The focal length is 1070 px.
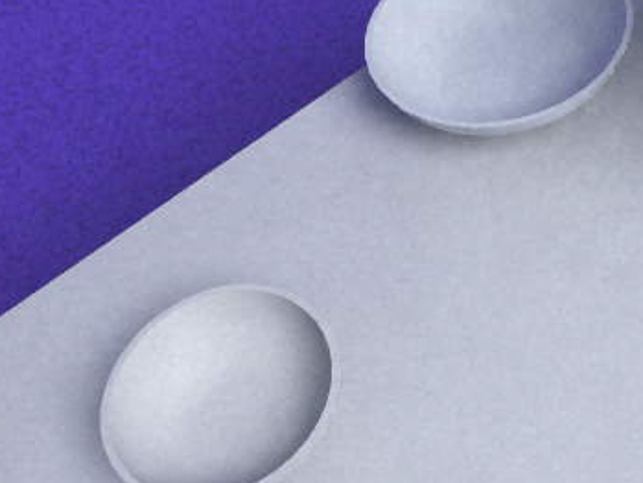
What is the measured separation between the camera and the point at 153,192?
33.04 inches

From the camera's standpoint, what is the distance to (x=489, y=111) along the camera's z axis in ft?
1.683

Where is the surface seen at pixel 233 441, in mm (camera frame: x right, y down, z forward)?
(-35, 82, 447)

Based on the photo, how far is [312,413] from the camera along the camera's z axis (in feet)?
1.442

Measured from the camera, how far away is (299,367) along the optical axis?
1.492ft

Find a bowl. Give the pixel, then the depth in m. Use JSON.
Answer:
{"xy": [500, 34], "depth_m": 0.542}

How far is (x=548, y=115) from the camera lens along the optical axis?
0.466 metres

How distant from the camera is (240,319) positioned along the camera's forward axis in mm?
466

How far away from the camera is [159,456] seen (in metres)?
0.445

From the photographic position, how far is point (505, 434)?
0.417 metres
